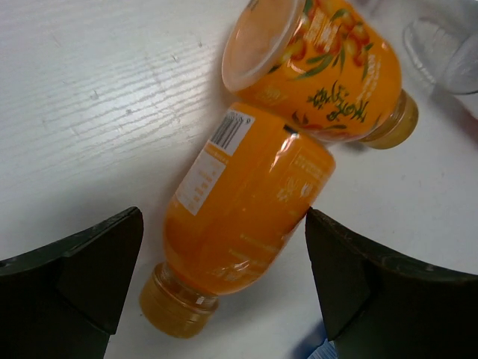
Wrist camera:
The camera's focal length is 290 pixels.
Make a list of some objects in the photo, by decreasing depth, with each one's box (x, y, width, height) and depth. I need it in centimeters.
1. clear plastic cup: [403, 0, 75, 118]; 21.6 cm
2. orange bottle: [140, 103, 195, 235]; 12.7 cm
3. orange bottle: [223, 0, 195, 149]; 12.3 cm

